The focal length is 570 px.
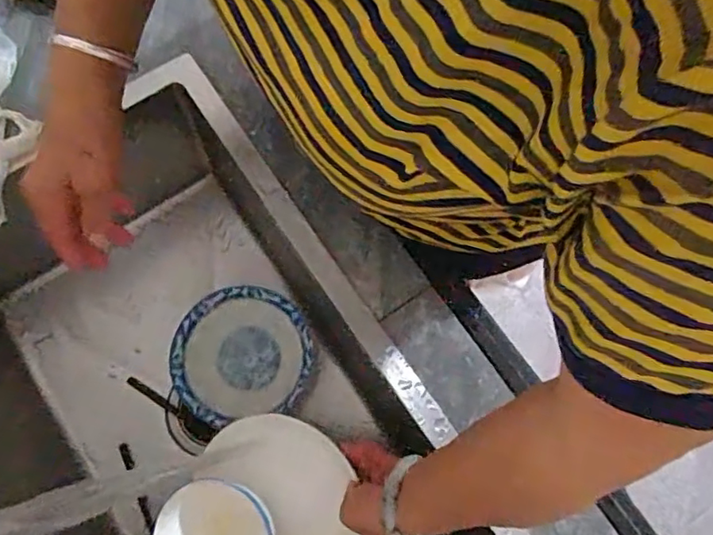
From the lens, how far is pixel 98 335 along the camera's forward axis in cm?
70.3

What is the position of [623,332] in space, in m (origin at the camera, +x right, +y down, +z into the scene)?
(0.110, 0.027, 0.235)

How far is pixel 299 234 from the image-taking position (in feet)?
1.75

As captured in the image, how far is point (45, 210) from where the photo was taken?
412 mm

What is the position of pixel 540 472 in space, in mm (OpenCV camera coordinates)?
(104, 116, 322)

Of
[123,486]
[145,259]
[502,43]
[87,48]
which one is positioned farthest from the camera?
[145,259]

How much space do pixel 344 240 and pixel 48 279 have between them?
1.336 feet

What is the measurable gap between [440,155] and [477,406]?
0.29 m

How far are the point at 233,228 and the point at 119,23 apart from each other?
1.129 ft

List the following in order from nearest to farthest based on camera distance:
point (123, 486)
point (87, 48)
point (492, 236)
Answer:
point (87, 48) < point (492, 236) < point (123, 486)

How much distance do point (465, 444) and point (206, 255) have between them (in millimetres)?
441

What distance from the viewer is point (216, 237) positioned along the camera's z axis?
0.73m

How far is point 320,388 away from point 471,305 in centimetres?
25.3

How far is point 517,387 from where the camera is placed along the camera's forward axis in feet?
1.66

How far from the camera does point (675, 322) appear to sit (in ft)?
0.71

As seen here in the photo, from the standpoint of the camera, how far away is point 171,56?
0.57 m

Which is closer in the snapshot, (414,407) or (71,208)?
(71,208)

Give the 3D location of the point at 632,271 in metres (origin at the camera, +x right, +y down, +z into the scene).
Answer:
(0.108, 0.001, 0.224)

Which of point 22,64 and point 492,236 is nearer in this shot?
point 492,236

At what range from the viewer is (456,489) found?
0.40 meters

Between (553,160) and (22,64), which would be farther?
(22,64)

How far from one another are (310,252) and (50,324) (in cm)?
37.8

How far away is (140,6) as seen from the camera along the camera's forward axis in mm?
424
